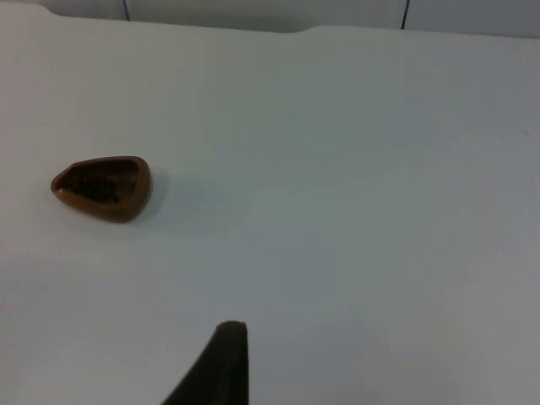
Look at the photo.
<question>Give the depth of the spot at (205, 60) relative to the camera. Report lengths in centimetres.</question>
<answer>Close to 67.6cm.</answer>
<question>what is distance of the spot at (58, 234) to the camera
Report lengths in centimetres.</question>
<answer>Its depth is about 48.6cm.</answer>
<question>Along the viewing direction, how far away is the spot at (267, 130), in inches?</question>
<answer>Around 23.0in.</answer>
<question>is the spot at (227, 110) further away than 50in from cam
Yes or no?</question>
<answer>no</answer>
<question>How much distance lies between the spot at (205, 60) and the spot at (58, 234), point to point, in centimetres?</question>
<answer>Around 31.4cm.</answer>
